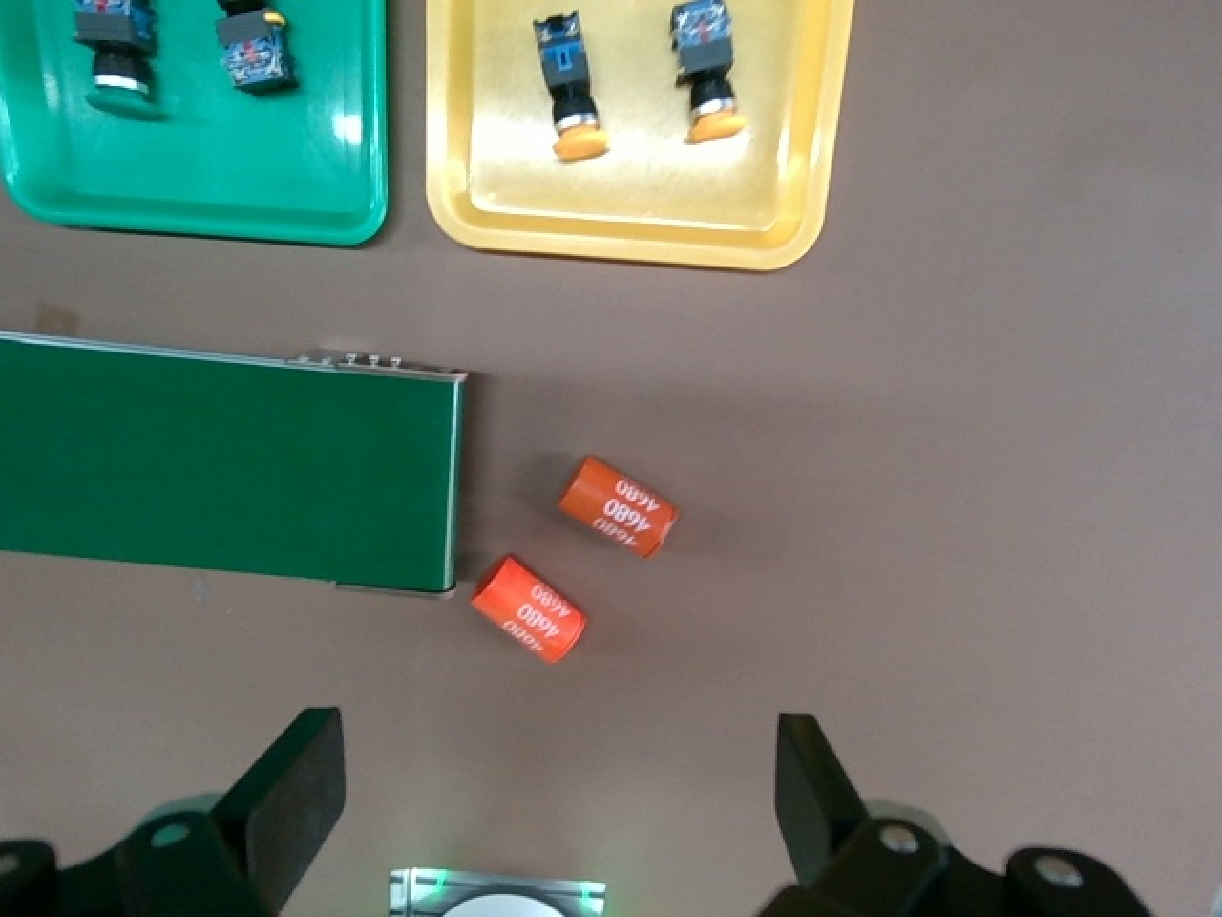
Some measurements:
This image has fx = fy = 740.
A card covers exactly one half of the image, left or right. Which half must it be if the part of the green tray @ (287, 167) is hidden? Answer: Left
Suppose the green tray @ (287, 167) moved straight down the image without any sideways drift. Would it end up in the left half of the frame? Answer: Yes
